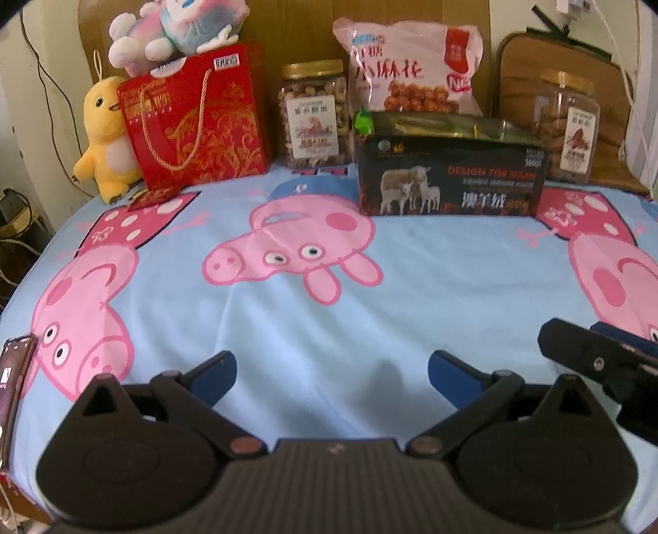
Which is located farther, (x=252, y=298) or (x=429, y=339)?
(x=252, y=298)

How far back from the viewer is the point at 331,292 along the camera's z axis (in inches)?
8.64

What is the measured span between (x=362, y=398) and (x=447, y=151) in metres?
0.214

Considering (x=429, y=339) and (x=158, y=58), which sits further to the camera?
(x=158, y=58)

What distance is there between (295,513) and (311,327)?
0.156m

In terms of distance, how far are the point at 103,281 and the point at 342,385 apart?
0.872 ft

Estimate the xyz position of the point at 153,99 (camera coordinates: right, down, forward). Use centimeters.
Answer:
(-24.9, -25.0, 30.5)

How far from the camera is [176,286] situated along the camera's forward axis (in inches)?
9.40

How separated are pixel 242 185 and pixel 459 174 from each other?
0.266 metres

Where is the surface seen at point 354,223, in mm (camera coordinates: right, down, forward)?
(17, -55, 283)

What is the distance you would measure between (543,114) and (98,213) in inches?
28.19

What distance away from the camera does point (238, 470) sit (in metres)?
0.051

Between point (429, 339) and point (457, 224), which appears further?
point (457, 224)

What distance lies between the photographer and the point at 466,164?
246mm

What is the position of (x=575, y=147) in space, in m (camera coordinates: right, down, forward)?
(0.336, -0.190, 0.299)

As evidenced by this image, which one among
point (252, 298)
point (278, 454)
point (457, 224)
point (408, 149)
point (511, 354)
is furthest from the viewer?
point (457, 224)

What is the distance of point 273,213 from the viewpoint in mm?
309

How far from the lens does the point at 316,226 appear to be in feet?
0.929

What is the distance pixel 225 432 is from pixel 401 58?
45.2 centimetres

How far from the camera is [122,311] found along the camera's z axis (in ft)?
0.718

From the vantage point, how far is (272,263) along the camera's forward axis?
0.812 feet

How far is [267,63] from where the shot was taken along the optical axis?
1.269ft

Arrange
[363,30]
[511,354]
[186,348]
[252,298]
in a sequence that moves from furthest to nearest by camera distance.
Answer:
[363,30] > [252,298] > [186,348] > [511,354]
